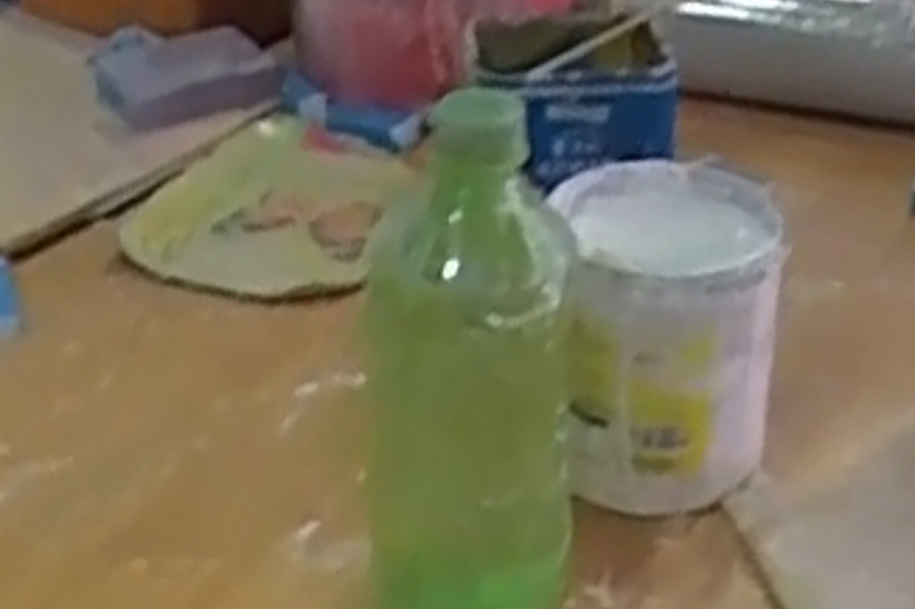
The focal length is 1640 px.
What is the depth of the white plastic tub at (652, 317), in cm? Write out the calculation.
Endpoints: (660, 160), (690, 512)
Real size: about 15.1 cm
Apparent size = sqrt((690 - 660)^2 + (512 - 160)^2) = 353 px
Depth = focal length * real size / apparent size = 1640 * 15.1 / 353 = 70.2 cm
